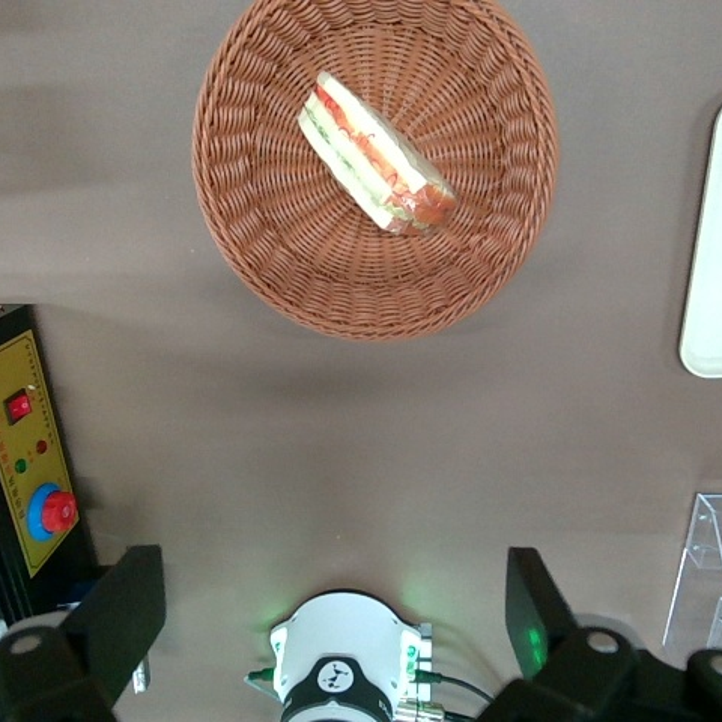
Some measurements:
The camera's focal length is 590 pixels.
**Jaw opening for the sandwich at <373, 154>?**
5 cm

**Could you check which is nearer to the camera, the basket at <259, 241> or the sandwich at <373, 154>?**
the sandwich

